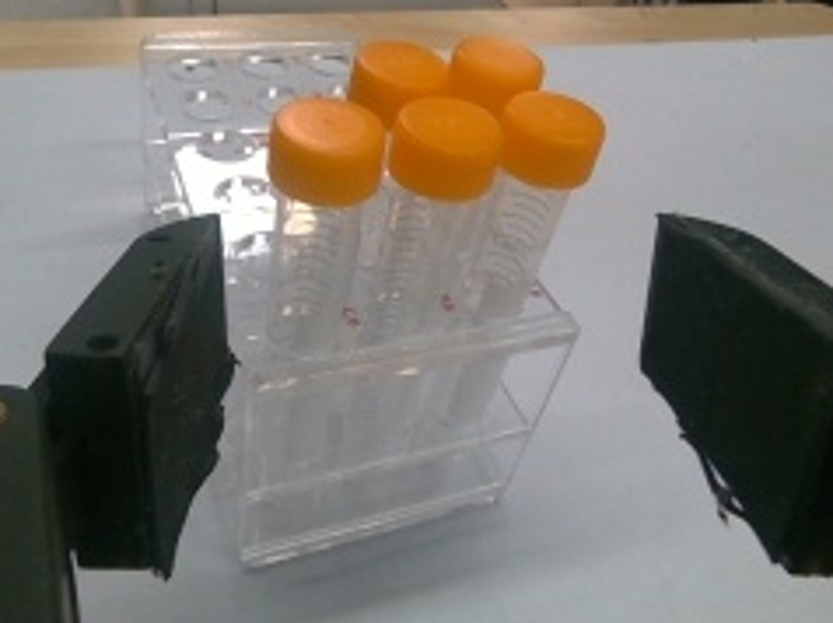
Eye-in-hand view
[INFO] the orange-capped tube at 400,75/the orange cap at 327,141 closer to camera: The orange cap
